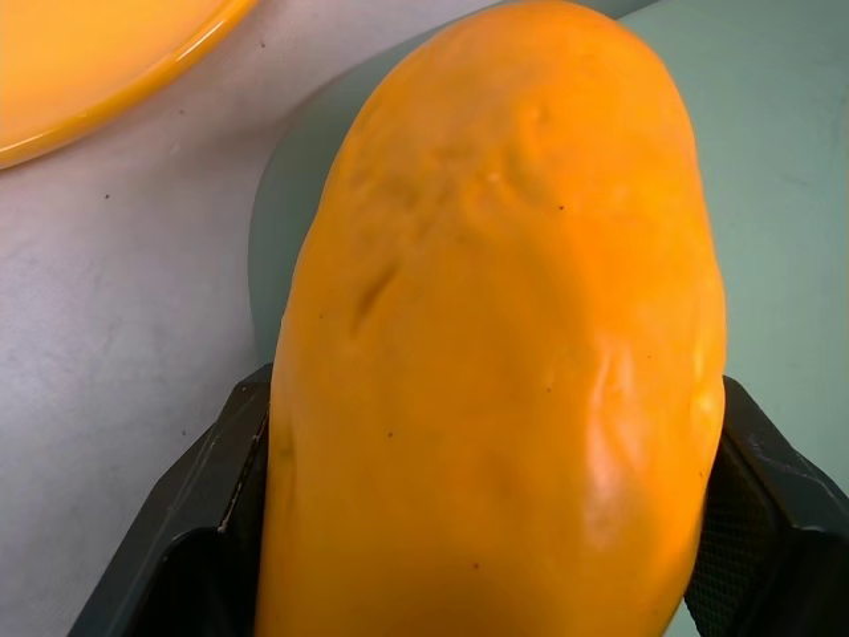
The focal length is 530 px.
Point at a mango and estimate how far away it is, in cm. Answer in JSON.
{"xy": [492, 332], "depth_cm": 5.4}
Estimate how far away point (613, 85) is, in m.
0.064
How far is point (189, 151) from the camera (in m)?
0.117
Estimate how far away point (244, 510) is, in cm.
6.2
